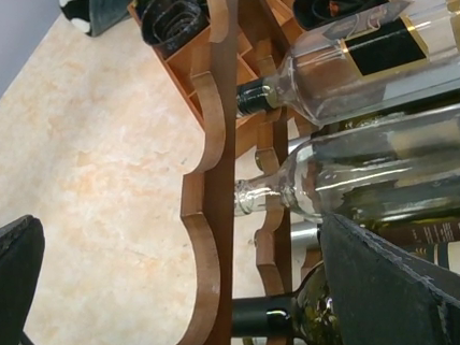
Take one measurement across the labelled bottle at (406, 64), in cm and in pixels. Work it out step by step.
Actual span ~ 7.4 cm
Edges: (385, 5), (419, 100)
Apparent span = sqrt((419 - 385)**2 + (100 - 5)**2) = 101 px
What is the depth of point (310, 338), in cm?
29.2
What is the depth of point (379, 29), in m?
0.325
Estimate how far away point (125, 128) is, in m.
0.710
